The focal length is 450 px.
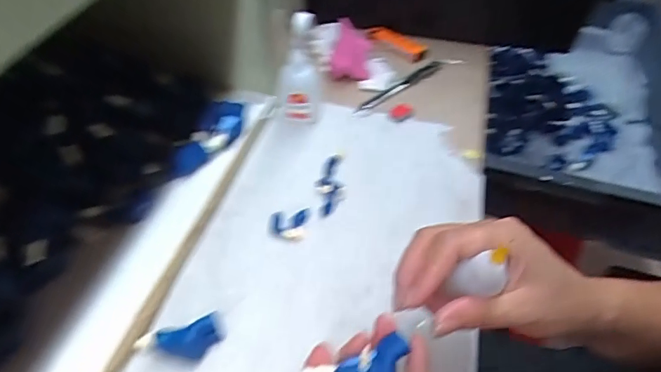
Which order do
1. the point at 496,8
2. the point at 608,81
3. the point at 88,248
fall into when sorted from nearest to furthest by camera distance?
the point at 88,248, the point at 496,8, the point at 608,81

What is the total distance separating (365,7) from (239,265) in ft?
1.335

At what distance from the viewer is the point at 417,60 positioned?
536mm

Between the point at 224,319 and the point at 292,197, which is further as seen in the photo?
the point at 292,197

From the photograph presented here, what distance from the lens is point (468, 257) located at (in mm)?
238

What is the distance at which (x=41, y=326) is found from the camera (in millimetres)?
313

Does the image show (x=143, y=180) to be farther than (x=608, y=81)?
No

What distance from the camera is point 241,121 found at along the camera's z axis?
43.3cm

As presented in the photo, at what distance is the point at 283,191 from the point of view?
407mm

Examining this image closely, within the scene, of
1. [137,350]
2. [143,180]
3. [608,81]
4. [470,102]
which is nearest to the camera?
[137,350]

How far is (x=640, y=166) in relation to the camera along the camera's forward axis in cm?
74.3

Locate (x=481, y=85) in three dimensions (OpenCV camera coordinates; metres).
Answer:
(0.169, -0.112, 0.510)

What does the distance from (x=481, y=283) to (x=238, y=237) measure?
0.207 metres

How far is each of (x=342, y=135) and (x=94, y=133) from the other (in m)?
0.223

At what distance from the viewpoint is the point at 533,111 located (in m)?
0.818

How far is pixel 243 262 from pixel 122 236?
0.333 feet

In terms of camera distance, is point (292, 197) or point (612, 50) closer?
point (292, 197)

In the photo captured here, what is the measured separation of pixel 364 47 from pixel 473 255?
353 mm

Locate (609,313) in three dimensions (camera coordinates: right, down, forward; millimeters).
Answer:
(159, 73, 260)

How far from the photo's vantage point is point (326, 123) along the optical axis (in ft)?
1.541

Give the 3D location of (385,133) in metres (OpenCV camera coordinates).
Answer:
(0.055, -0.053, 0.454)

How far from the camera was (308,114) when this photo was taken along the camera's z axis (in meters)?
0.466

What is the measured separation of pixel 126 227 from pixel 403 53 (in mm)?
363
